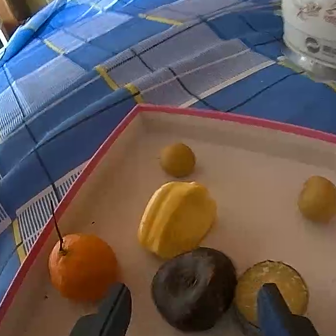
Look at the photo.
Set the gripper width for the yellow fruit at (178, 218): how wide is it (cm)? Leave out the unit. 4.0
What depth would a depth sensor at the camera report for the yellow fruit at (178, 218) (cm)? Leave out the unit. 16.5
